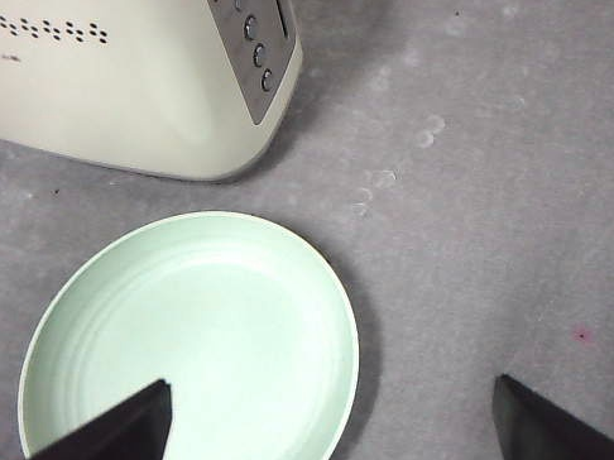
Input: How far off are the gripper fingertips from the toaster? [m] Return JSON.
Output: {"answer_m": 0.240}
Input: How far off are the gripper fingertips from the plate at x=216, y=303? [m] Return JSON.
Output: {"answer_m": 0.256}
